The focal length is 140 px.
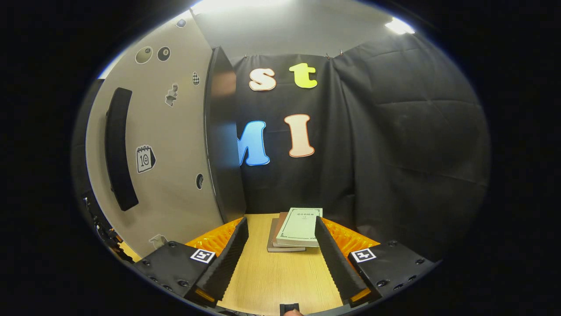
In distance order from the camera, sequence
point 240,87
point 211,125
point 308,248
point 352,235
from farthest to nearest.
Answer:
point 240,87 > point 308,248 > point 211,125 > point 352,235

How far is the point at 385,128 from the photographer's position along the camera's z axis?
517 mm

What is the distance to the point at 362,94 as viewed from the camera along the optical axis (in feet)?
1.949

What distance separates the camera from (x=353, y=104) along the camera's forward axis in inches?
26.40

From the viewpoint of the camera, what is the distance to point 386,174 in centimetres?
54.1

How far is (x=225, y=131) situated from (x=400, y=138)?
2.374 feet

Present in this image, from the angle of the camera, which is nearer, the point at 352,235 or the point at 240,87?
the point at 352,235

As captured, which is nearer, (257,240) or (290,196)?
(257,240)

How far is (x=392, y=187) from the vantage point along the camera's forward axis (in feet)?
1.667

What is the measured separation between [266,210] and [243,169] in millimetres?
340

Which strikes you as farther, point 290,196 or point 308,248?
point 290,196

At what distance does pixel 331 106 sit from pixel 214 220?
2.885ft

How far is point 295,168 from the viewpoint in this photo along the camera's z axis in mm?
824

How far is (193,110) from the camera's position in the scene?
0.261m

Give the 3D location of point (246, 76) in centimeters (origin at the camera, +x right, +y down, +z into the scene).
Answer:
(-22.5, -61.6, 72.5)

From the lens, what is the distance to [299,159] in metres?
0.818

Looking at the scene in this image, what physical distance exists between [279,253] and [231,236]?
0.490 meters

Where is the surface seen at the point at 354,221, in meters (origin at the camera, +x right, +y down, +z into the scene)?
(0.457, 0.422, 0.711)

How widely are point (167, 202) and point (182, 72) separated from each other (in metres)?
0.293

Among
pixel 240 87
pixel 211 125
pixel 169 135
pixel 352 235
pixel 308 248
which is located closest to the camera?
pixel 352 235

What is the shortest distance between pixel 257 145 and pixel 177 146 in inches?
22.29

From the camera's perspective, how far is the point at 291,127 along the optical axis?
792 mm

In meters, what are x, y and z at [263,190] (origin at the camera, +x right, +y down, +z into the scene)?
(-0.111, 0.200, 0.836)
